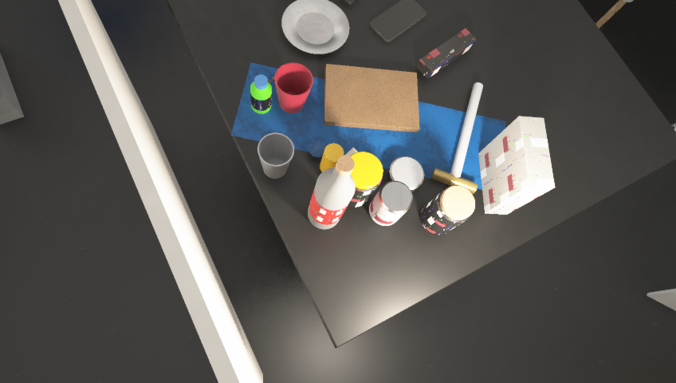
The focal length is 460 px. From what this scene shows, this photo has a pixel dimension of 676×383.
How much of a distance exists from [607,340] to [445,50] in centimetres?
156.7

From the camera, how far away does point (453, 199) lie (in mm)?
973

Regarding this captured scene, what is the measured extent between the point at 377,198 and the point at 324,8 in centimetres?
57.0

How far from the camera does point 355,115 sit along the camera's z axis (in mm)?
1135

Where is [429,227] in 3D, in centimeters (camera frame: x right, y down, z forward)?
(20.9, 8.3, 106.5)

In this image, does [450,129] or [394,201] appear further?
[450,129]

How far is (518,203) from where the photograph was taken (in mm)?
1046

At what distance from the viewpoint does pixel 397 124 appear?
1.15 meters

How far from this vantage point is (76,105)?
1997 millimetres

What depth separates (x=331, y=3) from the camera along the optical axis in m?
1.24

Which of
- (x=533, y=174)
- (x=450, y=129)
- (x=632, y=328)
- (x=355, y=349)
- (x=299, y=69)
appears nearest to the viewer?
(x=533, y=174)

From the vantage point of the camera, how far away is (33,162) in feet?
6.21

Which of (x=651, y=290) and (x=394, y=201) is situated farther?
(x=651, y=290)

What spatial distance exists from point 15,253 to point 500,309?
6.418 ft

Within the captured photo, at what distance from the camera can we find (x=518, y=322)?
77.97 inches

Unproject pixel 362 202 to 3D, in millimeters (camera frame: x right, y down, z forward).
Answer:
(55, 24, 1048)

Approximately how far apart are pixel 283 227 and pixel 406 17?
2.229 ft
